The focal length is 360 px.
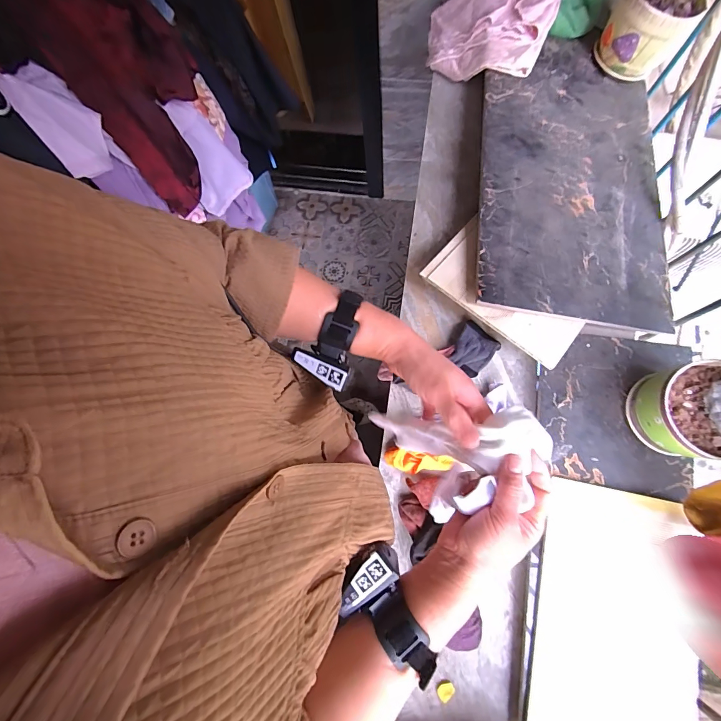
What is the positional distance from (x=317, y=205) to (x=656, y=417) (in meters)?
1.427

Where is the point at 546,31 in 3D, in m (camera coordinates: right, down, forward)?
(0.371, -0.657, 0.723)

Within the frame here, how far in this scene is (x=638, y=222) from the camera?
25.75 inches

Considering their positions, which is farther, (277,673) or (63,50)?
(63,50)

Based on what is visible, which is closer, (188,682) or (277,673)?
(188,682)

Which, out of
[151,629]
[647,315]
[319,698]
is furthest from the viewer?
[647,315]

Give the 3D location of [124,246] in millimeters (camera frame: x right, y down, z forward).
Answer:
(-135, -65, 206)

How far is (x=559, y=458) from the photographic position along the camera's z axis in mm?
561

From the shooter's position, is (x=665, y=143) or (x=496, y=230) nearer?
(x=496, y=230)

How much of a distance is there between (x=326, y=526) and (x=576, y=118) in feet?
2.828

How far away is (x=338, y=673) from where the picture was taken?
304 millimetres

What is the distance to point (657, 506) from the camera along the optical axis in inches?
20.66

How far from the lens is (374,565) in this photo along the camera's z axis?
328 mm

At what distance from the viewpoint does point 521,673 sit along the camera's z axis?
521mm

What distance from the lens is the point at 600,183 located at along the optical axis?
0.666 m

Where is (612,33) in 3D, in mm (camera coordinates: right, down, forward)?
(479, -621, 686)

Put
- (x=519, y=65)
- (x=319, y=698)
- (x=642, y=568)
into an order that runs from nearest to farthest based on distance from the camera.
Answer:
(x=319, y=698) → (x=642, y=568) → (x=519, y=65)

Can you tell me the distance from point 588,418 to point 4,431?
2.140 ft

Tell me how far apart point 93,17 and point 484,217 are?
69.5 centimetres

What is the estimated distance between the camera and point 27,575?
13.6cm

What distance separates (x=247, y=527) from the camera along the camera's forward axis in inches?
8.00

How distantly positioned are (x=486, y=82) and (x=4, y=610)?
3.061 feet

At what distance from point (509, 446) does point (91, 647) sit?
0.320m
